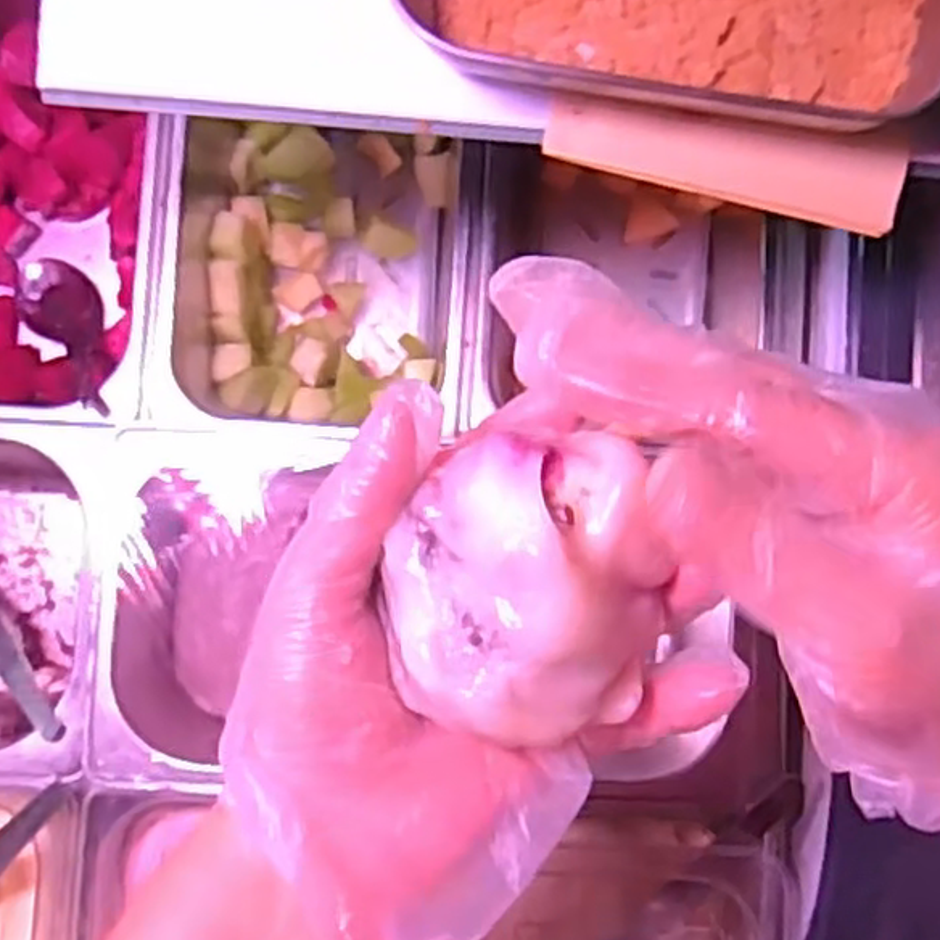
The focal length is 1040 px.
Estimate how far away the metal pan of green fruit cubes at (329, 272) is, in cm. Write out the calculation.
Endpoints: (171, 272), (466, 272)
Real size: about 16.2 cm
Size in the image = 466 - 171 = 295 px
Distance from the camera = focal length * real size / size in the image = 1040 * 16.2 / 295 = 57.1 cm
